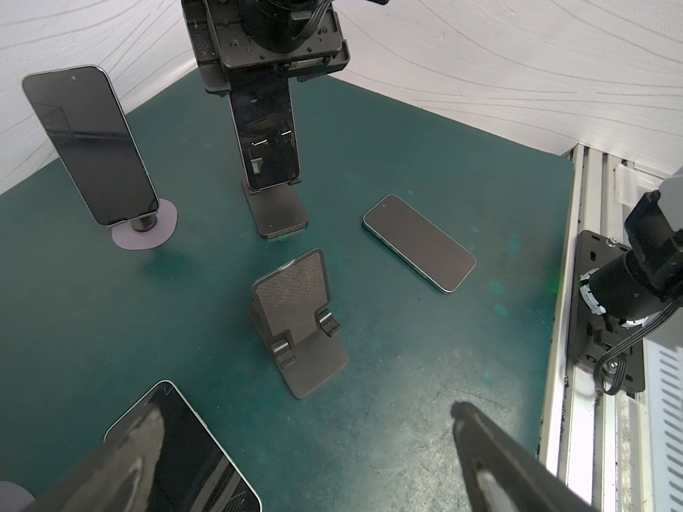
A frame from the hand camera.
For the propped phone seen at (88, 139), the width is 7 centimetres.
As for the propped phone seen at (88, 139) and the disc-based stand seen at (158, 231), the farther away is the disc-based stand.
